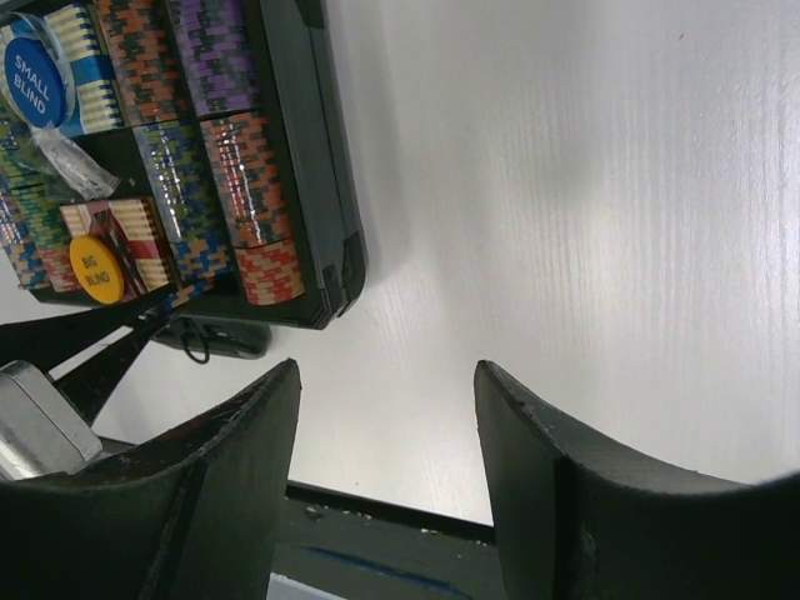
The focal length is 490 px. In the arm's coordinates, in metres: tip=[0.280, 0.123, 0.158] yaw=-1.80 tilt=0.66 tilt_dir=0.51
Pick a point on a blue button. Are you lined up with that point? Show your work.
Blue button: at (31, 71)
Spot straight below the gripper: (513, 250)
Error right in the image ≈ -0.266 m
Error up in the image ≈ 0.088 m
Image right, in the arm's axes = (cos(yaw), sin(yaw)) = (cos(-1.80), sin(-1.80)) = (-0.227, -0.974)
Image up, in the arm's axes = (-sin(yaw), cos(yaw)) = (0.974, -0.227)
Move = error right * image right + error up * image up = -0.266 * (-0.227, -0.974) + 0.088 * (0.974, -0.227) = (0.146, 0.239) m
New position = tip + move = (0.280, 0.123) + (0.146, 0.239) = (0.426, 0.362) m
Length of the move = sqrt(0.146^2 + 0.239^2) = 0.280 m
Lined up (within 0.02 m)? 0.280 >= 0.02, so no
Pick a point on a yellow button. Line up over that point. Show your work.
Yellow button: at (95, 265)
Spot straight below the gripper: (513, 250)
Error right in the image ≈ -0.259 m
Error up in the image ≈ -0.029 m
Image right, in the arm's axes = (cos(yaw), sin(yaw)) = (cos(-1.80), sin(-1.80)) = (-0.227, -0.974)
Image up, in the arm's axes = (-sin(yaw), cos(yaw)) = (0.974, -0.227)
Move = error right * image right + error up * image up = -0.259 * (-0.227, -0.974) + (-0.029) * (0.974, -0.227) = (0.031, 0.259) m
New position = tip + move = (0.280, 0.123) + (0.031, 0.259) = (0.311, 0.382) m
Length of the move = sqrt(0.031^2 + 0.259^2) = 0.261 m
Lined up before the move (within 0.02 m)? 0.261 >= 0.02, so no
